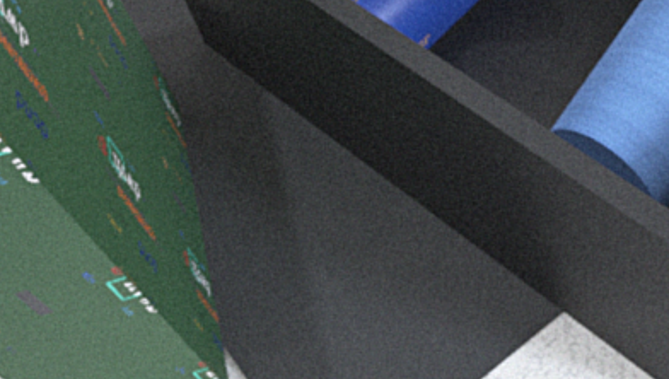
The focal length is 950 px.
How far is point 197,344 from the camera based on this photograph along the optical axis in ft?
1.248

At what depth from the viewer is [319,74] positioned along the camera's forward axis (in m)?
0.414

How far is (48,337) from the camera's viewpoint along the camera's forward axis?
0.330 metres

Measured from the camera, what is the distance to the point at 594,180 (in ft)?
1.003

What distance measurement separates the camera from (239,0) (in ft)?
1.376
